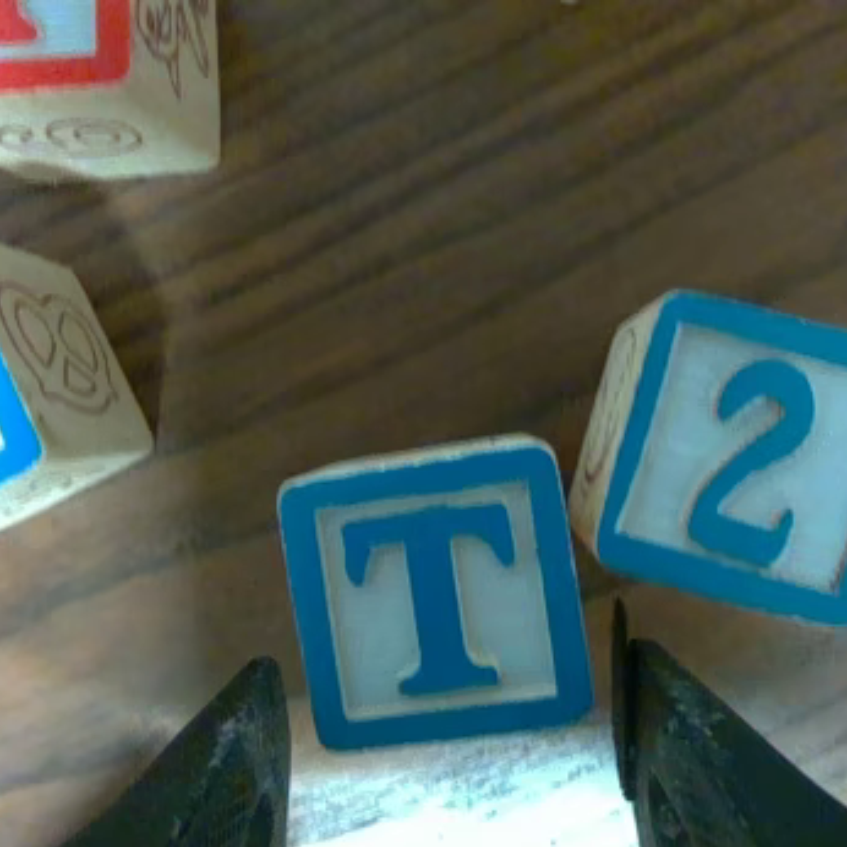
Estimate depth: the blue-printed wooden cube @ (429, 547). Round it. The depth is 8 cm.
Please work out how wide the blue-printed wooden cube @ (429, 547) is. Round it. Close to 3 cm.
